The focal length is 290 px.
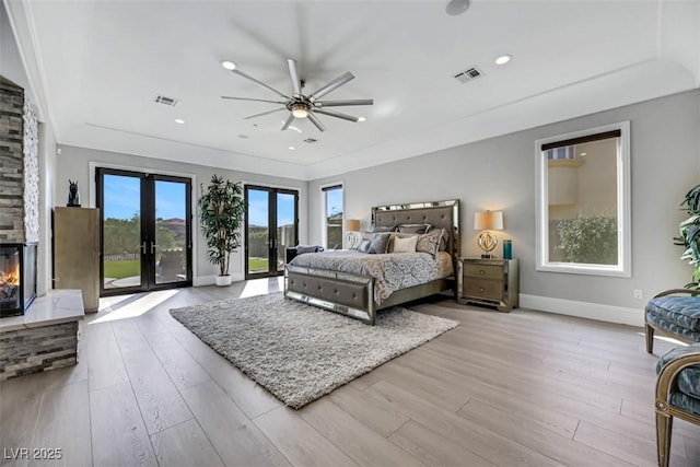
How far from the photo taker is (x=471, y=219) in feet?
16.3

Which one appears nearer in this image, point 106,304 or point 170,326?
point 170,326

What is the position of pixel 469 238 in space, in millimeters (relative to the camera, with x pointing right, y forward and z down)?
(2086, 4988, 95)

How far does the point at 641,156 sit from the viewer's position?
3467mm

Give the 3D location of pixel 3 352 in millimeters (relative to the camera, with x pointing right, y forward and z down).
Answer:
(-2684, 2221, 924)

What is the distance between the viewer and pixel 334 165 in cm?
725

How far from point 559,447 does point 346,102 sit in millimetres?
3338

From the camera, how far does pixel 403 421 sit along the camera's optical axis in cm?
174

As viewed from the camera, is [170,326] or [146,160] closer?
[170,326]

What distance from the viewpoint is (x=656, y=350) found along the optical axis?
274 centimetres

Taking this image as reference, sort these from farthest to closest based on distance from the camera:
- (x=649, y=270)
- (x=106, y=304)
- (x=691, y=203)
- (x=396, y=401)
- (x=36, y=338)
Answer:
(x=106, y=304) > (x=649, y=270) > (x=691, y=203) > (x=36, y=338) > (x=396, y=401)

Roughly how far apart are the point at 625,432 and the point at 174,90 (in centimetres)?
521

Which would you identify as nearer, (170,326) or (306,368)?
(306,368)

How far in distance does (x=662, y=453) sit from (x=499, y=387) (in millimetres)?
849

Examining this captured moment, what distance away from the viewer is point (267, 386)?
2113 millimetres

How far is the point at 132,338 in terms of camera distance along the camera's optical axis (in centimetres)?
309

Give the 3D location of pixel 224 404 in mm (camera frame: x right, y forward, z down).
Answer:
(-840, 1921, 1144)

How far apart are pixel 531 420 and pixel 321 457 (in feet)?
4.20

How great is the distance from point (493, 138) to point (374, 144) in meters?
2.26

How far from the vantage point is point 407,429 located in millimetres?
1669

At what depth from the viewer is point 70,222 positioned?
13.2 feet

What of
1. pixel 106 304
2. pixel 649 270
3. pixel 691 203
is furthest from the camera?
pixel 106 304

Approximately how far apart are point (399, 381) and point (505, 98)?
152 inches
